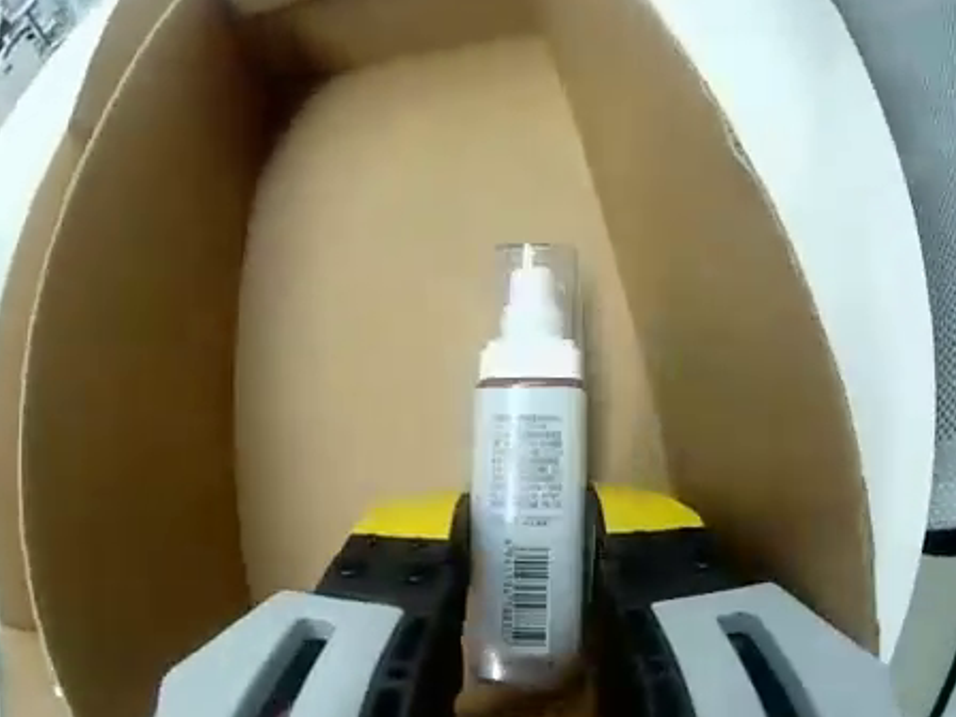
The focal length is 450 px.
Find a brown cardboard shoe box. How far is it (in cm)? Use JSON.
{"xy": [321, 118], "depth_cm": 19.1}
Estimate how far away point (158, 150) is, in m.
0.113
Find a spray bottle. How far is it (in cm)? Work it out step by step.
Pixel: (530, 391)
Edges: (474, 466), (585, 466)
Span in the image = 585 − 474 = 111 px
Physical span ≈ 2.7 cm
Depth = focal length × physical span / span in the image = 450 × 2.7 / 111 = 10.9 cm
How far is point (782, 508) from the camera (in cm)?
6.3
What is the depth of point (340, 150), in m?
0.180
